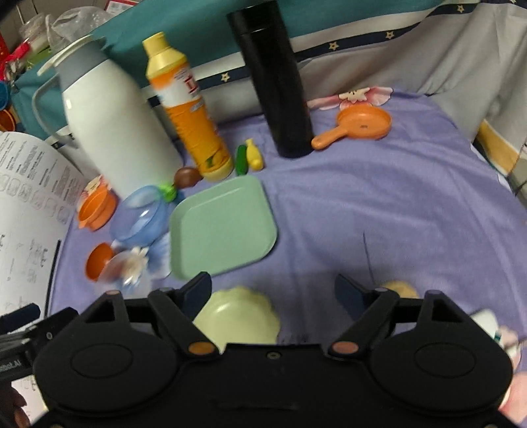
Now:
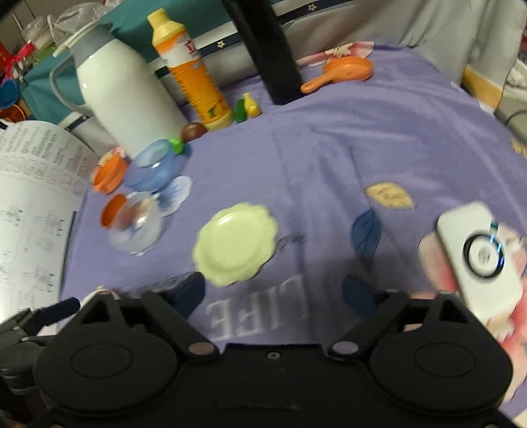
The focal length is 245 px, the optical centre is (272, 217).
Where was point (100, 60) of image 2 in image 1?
[89, 85]
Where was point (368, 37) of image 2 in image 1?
[387, 82]
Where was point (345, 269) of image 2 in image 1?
hidden
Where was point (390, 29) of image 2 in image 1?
[411, 75]
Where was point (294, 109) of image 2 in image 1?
[301, 168]
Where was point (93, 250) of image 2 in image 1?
[78, 294]
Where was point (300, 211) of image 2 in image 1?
[304, 307]
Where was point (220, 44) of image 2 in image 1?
[224, 77]
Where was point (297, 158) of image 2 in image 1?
[304, 237]
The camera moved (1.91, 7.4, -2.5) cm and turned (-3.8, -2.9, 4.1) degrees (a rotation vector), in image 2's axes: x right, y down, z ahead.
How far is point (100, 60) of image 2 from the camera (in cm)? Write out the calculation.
Same point in image 1: (89, 85)
Lens distortion: too large to triangulate
Depth by eye ≈ 26.7 cm
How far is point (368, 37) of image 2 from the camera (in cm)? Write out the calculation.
Same point in image 1: (387, 82)
Lens distortion: too large to triangulate
Depth by eye ≈ 37.3 cm
